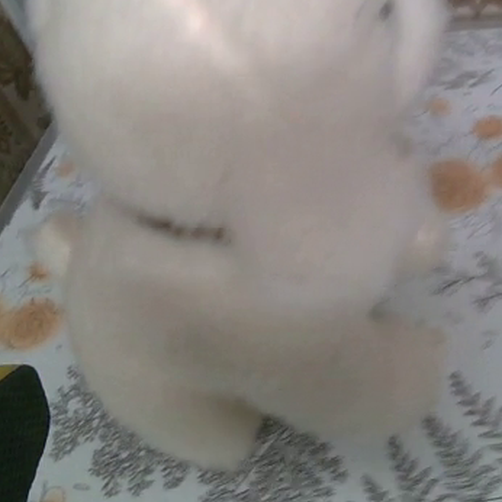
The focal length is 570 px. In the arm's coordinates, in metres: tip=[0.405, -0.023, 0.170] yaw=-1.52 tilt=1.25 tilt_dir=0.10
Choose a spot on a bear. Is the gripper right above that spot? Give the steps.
Bear: pixel (229, 140)
Spot straight below the gripper: below the picture
Gap right in the picture: about -0.017 m
Gap up in the picture: about 0.053 m
Picture right, in the arm's axes = (cos(yaw), sin(yaw)) = (cos(-1.52), sin(-1.52)) = (0.051, -0.999)
Picture up, in the arm's axes = (-sin(yaw), cos(yaw)) = (0.999, 0.051)
Move = gap right * picture right + gap up * picture up = -0.017 * (0.051, -0.999) + 0.053 * (0.999, 0.051) = (0.052, 0.020) m
Goal = tip + move = (0.405, -0.023) + (0.052, 0.020) = (0.457, -0.003) m
Distance to move = sqrt(0.052^2 + 0.020^2) = 0.056 m
Lined up (within 0.02 m)? 0.056 >= 0.02, so no
